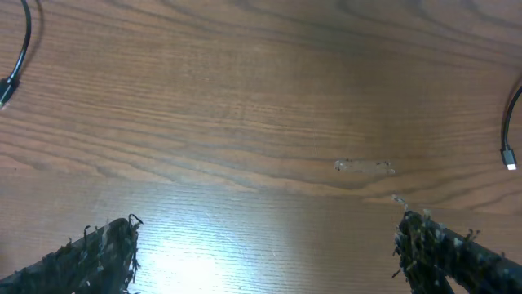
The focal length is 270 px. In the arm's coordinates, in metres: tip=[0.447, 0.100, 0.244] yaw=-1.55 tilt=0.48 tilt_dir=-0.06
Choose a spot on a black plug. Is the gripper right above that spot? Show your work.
Black plug: at (11, 86)
Going straight down, the gripper lands at: (251, 182)
Error right in the image ~ -0.304 m
Error up in the image ~ 0.121 m
Image right, in the arm's axes = (cos(yaw), sin(yaw)) = (cos(-1.55), sin(-1.55)) = (0.021, -1.000)
Image up, in the arm's axes = (-sin(yaw), cos(yaw)) = (1.000, 0.021)
Move = error right * image right + error up * image up = -0.304 * (0.021, -1.000) + 0.121 * (1.000, 0.021) = (0.115, 0.307) m
Goal = tip + move = (0.447, 0.100) + (0.115, 0.307) = (0.562, 0.407) m
Distance to move = sqrt(0.115**2 + 0.307**2) = 0.328 m
Lined up (within 0.02 m)? 0.328 >= 0.02, so no
